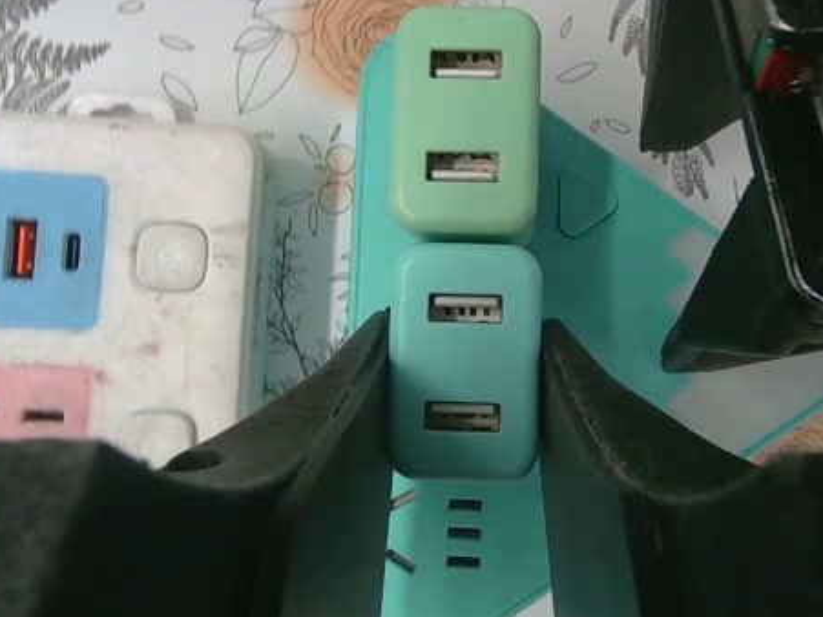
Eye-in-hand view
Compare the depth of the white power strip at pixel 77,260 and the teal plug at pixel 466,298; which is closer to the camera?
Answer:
the teal plug
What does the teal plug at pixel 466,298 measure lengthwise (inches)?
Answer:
around 1.5 inches
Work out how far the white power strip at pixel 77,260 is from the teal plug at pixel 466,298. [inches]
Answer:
around 3.7 inches
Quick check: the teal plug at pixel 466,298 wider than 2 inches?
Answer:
no
